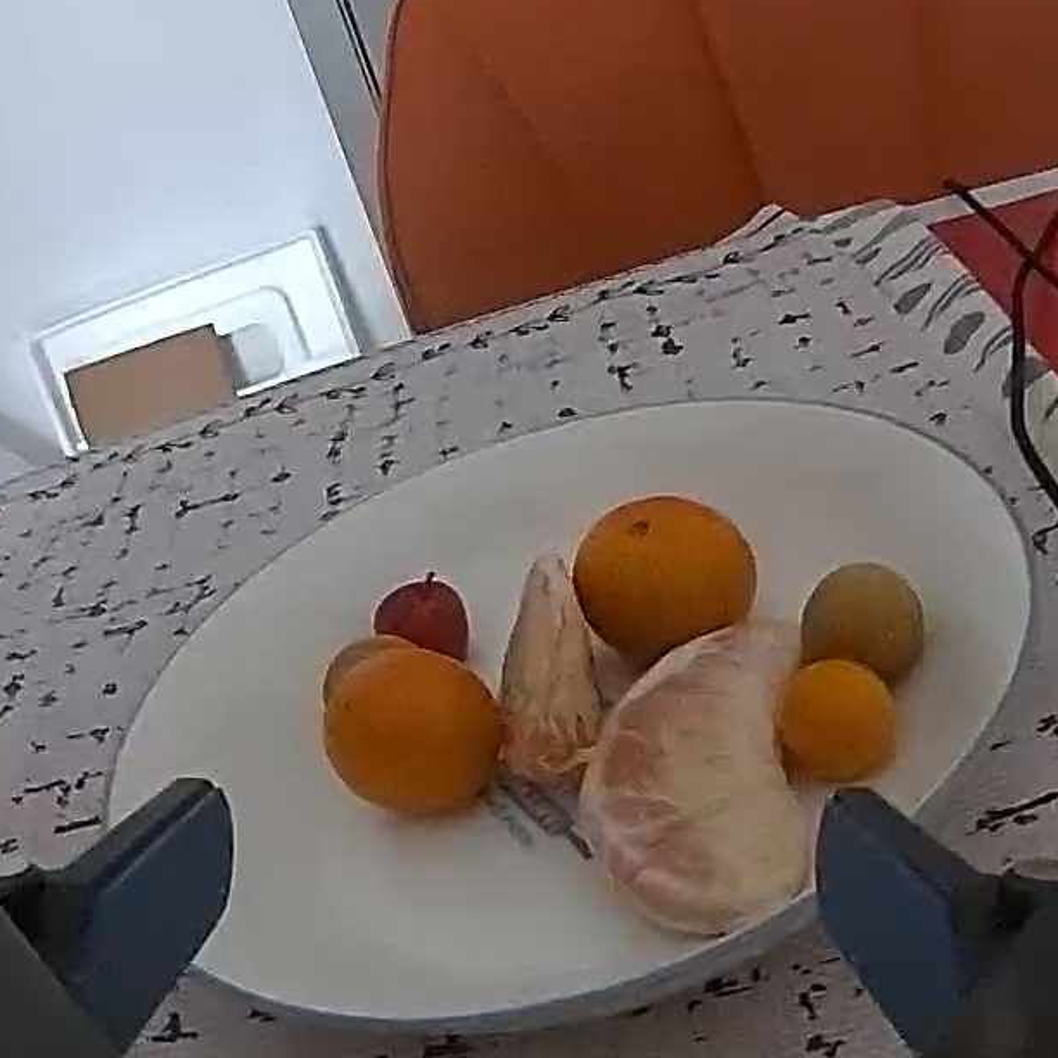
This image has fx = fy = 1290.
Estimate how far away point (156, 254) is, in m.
1.795
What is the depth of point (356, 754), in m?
0.276
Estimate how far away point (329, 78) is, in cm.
169.2
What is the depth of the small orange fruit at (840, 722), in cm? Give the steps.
Actual size ≈ 2.4 cm
Edge pixels: (778, 722), (898, 722)
Size in the image = 898 - 778 = 120 px
Depth = focal length · actual size / size in the image = 1290 · 2.4 / 120 = 25.8 cm
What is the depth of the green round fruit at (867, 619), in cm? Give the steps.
Actual size ≈ 2.7 cm
Edge pixels: (806, 604), (925, 634)
Size in the image = √((925 - 806)² + (634 - 604)²) = 123 px
Depth = focal length · actual size / size in the image = 1290 · 2.7 / 123 = 28.3 cm
